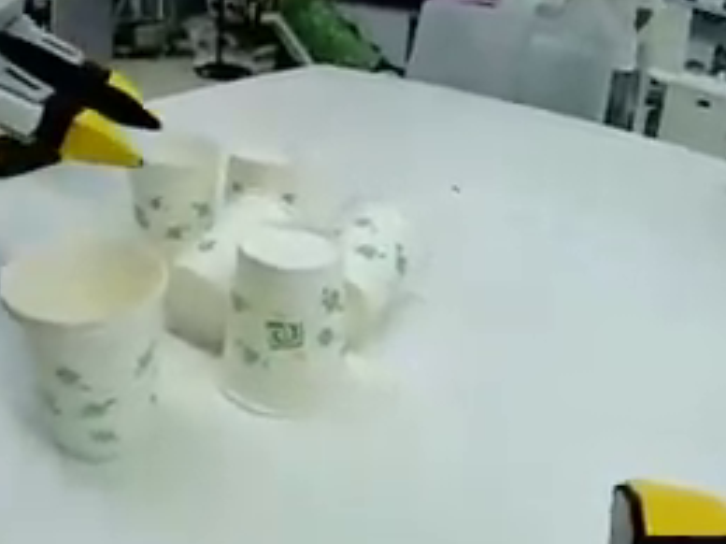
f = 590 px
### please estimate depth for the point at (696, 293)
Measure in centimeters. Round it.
49 centimeters

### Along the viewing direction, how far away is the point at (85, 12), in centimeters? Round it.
421 centimeters

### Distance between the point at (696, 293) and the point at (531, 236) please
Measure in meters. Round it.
0.17 meters

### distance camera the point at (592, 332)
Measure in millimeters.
418 millimeters

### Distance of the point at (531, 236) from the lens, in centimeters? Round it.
56 centimeters

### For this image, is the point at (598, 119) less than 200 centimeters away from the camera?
Yes

